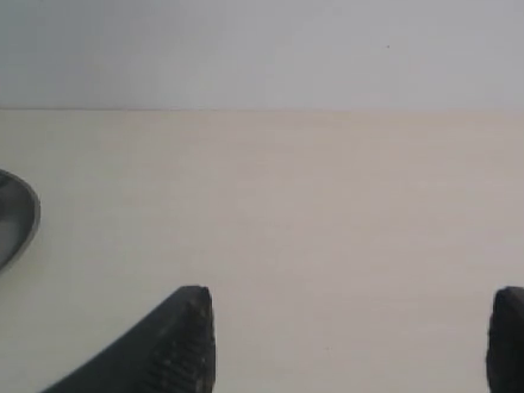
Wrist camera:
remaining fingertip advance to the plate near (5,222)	31.5cm
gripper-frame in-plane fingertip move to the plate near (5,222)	left: 26.2cm and down: 13.0cm
